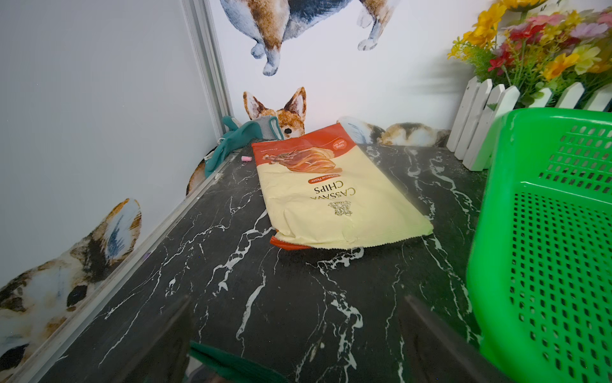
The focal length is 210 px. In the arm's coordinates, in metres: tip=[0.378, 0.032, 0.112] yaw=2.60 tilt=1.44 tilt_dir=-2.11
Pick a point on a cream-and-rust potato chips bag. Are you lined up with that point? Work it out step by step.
Cream-and-rust potato chips bag: at (334, 205)
Where the gripper would land if it went straight down: below the picture
Offset right in the picture ~ 0.044 m
Offset up in the picture ~ 0.171 m
Picture right, in the arm's axes = (cos(yaw), sin(yaw)) = (cos(2.60), sin(2.60)) = (-0.857, 0.516)
Picture up, in the arm's axes = (-sin(yaw), cos(yaw)) = (-0.516, -0.857)
Move = offset right * picture right + offset up * picture up = 0.044 * (-0.857, 0.516) + 0.171 * (-0.516, -0.857) = (-0.126, -0.124) m
New position = tip + move = (0.378, 0.032) + (-0.126, -0.124) = (0.252, -0.092) m
Length of the move = sqrt((-0.126)**2 + (-0.124)**2) = 0.177 m
Lined up (within 0.02 m)? 0.177 >= 0.02, so no
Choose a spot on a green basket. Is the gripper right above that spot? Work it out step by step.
Green basket: at (540, 258)
Where the gripper would land if it went straight down: below the picture
Offset right in the picture ~ 0.244 m
Offset up in the picture ~ 0.089 m
Picture right, in the arm's axes = (cos(yaw), sin(yaw)) = (cos(2.60), sin(2.60)) = (-0.857, 0.516)
Picture up, in the arm's axes = (-sin(yaw), cos(yaw)) = (-0.516, -0.857)
Move = offset right * picture right + offset up * picture up = 0.244 * (-0.857, 0.516) + 0.089 * (-0.516, -0.857) = (-0.255, 0.050) m
New position = tip + move = (0.378, 0.032) + (-0.255, 0.050) = (0.123, 0.082) m
Length of the move = sqrt((-0.255)**2 + 0.050**2) = 0.260 m
Lined up (within 0.02 m)? 0.260 >= 0.02, so no
